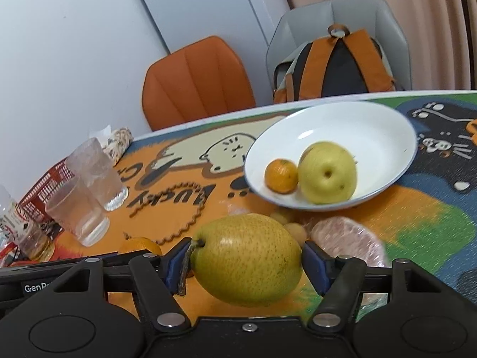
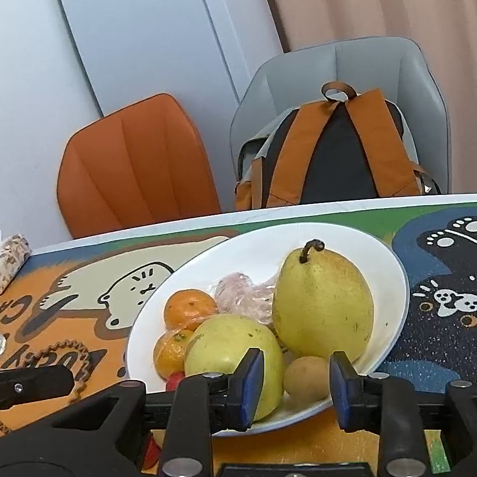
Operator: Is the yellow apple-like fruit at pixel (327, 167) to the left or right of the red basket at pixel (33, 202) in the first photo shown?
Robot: Right.
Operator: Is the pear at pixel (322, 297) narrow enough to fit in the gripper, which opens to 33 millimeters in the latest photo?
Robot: No.
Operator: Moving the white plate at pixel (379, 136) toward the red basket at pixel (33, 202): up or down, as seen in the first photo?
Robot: Down.
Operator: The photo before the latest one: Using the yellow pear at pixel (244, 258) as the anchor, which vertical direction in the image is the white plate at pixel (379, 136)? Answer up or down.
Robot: Up.
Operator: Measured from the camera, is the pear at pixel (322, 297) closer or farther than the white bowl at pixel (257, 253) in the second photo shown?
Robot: Closer.
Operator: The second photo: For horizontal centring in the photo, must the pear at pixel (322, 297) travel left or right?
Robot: Left.
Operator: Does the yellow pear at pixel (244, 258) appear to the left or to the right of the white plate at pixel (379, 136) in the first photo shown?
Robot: Left.
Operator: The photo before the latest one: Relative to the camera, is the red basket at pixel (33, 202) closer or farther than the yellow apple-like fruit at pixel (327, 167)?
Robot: Farther.
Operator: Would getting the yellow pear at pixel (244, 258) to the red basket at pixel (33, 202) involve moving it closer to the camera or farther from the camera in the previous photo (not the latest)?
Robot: Farther.
